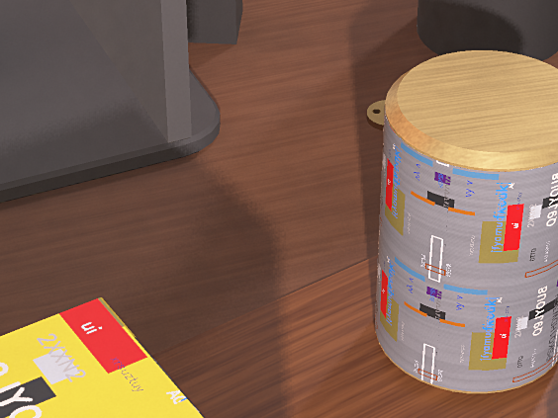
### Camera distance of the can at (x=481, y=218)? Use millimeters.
around 539 mm

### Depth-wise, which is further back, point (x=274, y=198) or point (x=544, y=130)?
point (x=274, y=198)

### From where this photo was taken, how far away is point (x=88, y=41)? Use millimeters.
around 783 mm

